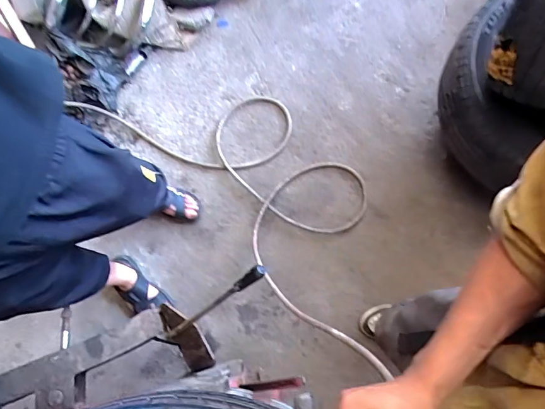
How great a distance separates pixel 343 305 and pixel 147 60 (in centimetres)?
111.4

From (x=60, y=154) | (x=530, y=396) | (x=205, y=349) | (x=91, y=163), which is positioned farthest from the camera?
(x=205, y=349)

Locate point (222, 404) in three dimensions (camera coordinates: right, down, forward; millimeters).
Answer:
(-54, 217, 432)

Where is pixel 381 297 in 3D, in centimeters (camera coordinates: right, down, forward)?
(36.5, 31.1, 133.7)

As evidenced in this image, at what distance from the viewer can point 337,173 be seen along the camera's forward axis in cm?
139.5

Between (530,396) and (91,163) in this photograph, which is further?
(91,163)

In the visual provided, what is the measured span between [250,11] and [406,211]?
91.2cm

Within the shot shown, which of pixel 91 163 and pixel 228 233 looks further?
pixel 228 233

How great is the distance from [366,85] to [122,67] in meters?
0.89

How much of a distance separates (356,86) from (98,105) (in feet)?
3.04

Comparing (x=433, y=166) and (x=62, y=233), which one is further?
(x=433, y=166)

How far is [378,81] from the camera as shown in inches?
57.87

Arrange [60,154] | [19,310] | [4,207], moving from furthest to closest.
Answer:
[19,310], [60,154], [4,207]

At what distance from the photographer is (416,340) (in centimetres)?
64.5

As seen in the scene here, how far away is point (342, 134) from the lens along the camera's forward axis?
143.4 cm

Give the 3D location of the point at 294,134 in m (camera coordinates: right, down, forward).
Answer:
(0.080, -0.252, 1.433)

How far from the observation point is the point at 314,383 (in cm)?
123.6

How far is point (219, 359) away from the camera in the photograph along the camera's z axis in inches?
49.41

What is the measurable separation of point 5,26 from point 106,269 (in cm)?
92.6

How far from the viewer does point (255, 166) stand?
4.640 feet

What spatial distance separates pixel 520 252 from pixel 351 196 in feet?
3.27

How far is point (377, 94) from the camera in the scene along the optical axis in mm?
1455

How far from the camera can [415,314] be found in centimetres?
67.9
